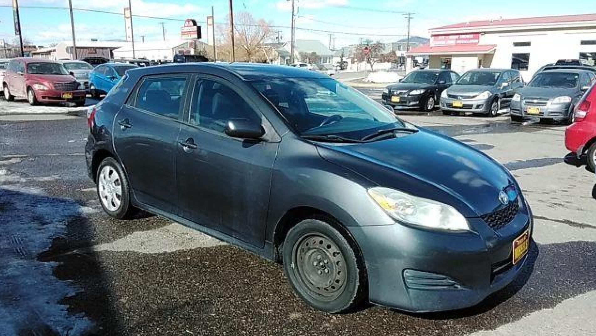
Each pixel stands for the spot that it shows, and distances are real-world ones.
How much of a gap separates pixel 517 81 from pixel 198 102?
53.6ft

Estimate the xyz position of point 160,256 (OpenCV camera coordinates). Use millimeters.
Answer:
(-1197, 770, 4175)

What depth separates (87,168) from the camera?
17.6 feet

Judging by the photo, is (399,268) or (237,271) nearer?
(399,268)

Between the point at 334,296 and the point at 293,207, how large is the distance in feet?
2.14

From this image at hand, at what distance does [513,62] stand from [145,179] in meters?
33.0

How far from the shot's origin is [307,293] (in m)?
3.32

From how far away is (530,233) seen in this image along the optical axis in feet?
11.4

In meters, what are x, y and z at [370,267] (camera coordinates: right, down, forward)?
(0.45, 0.61, 2.96)

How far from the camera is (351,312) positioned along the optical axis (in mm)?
3226

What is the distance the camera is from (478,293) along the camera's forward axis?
293cm

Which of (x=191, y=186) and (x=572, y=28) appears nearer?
(x=191, y=186)

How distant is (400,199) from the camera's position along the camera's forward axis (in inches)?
115

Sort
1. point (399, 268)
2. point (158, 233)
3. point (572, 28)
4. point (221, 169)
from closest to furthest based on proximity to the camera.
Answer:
point (399, 268), point (221, 169), point (158, 233), point (572, 28)

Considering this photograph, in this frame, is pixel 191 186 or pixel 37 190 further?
pixel 37 190

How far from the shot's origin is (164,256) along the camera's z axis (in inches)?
164

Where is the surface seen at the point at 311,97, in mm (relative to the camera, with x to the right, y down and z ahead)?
(121, -620, 4207)

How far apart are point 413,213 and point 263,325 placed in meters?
1.20

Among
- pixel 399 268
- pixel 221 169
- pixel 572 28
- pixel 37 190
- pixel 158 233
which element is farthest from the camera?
pixel 572 28

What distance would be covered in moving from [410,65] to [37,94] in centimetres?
3551

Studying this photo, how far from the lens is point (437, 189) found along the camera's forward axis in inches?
118

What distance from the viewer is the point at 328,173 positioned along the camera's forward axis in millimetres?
3098

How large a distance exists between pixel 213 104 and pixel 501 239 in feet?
7.96
